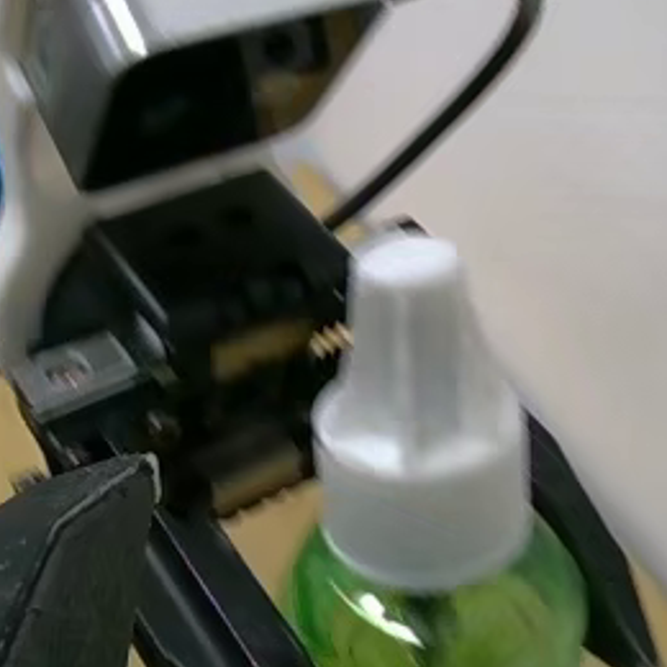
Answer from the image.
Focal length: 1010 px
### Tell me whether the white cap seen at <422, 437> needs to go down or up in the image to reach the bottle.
down

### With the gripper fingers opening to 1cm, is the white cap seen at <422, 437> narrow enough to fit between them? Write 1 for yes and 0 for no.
0

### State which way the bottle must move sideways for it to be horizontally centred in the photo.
left

